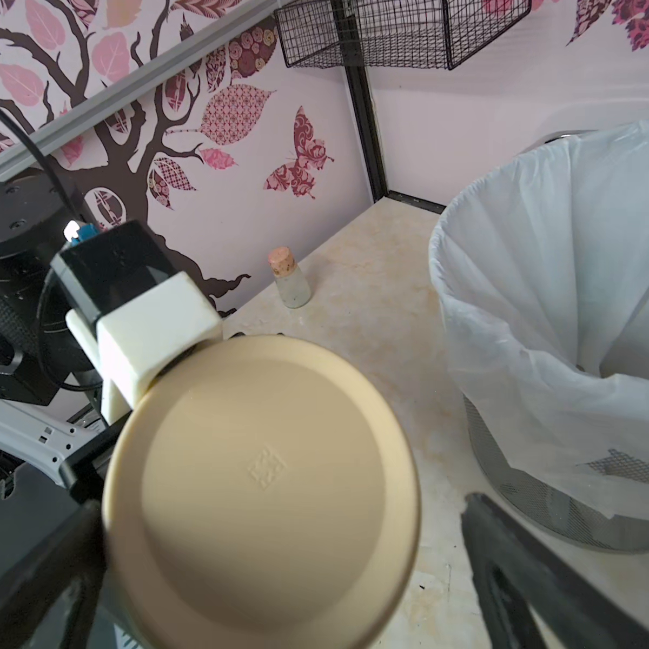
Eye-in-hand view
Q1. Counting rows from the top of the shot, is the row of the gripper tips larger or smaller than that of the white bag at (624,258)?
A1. The row number is larger for the gripper tips.

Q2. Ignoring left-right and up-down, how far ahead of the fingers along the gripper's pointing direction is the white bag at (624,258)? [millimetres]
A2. I'd say 268 mm.

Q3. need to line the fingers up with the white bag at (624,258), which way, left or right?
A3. For the white bag at (624,258), it's right.

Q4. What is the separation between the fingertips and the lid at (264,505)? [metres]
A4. 0.011 m.

